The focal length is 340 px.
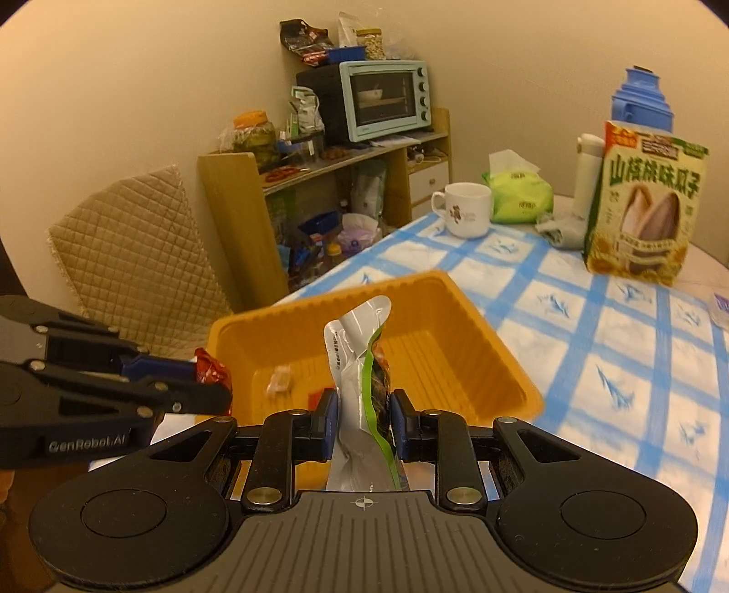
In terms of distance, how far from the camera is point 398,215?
1.275 m

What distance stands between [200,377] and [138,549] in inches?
5.88

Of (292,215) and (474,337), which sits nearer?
(474,337)

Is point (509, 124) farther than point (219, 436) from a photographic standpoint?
Yes

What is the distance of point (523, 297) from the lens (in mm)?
427

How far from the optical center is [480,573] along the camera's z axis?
38 millimetres

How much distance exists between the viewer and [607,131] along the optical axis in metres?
0.312

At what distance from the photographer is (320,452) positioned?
0.089 metres

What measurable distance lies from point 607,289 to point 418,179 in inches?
37.27

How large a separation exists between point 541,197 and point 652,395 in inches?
17.00

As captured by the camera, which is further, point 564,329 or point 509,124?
point 509,124

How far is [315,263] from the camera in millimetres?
1044

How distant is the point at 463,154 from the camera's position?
1.267 m

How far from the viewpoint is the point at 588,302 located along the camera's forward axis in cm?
40.1

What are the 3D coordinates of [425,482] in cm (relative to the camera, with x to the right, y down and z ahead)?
(5.1, 13.6, 25.2)

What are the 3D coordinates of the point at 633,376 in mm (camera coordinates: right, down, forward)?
(306, 69, 294)

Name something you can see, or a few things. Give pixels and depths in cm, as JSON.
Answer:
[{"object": "pouch", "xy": [358, 356], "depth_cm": 14.4}]

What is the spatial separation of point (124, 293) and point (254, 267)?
42.8cm
